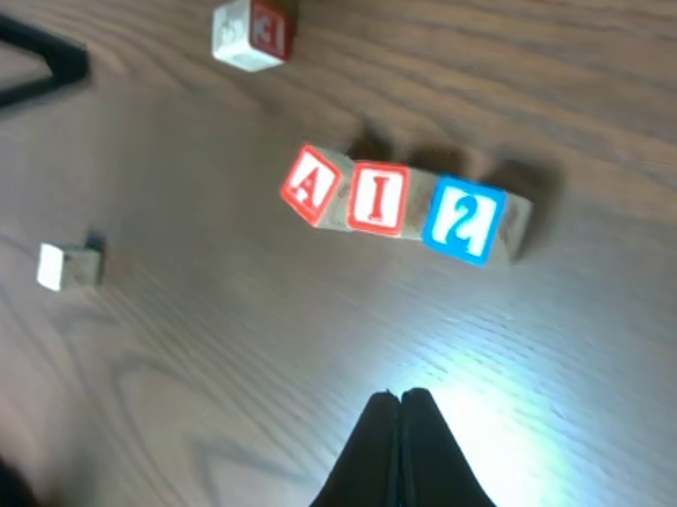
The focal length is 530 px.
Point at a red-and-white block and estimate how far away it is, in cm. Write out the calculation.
Pixel: (252, 22)
Opposite edges: (212, 34), (292, 34)
Size in the image = 292 − 212 = 80 px
Physical size ≈ 4.4 cm
Depth = focal length × physical size / size in the image = 530 × 4.4 / 80 = 29.1 cm
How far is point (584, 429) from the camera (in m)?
0.21
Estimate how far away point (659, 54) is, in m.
0.20
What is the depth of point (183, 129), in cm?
36.0
